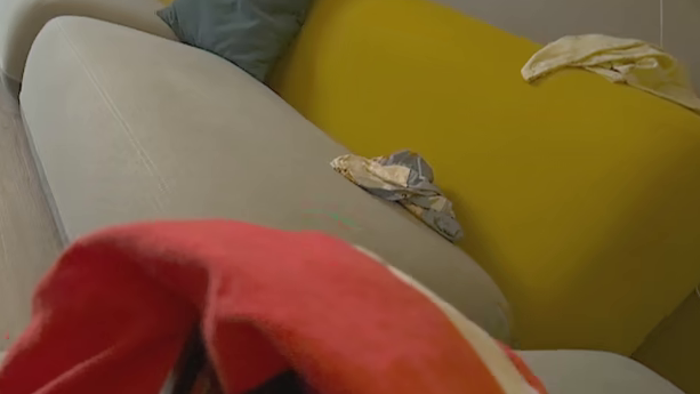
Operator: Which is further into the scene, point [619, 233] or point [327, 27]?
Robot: Point [327, 27]
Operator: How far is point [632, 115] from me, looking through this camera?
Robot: 91.0 cm
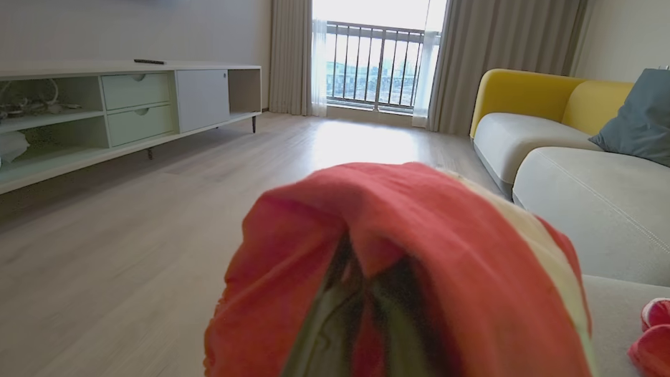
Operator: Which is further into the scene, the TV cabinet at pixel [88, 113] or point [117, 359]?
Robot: The TV cabinet at pixel [88, 113]
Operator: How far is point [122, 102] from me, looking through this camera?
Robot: 150.6 cm
